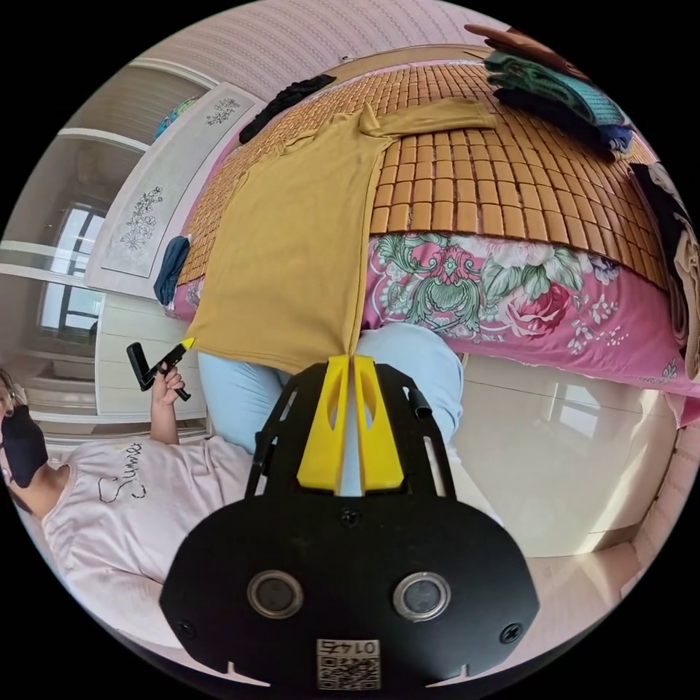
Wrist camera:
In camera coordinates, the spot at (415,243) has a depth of 7.5 in.
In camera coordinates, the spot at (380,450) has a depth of 2.6 in.
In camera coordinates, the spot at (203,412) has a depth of 51.9 in.
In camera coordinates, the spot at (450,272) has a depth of 7.0 in.
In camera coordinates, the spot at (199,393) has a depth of 50.2 in.
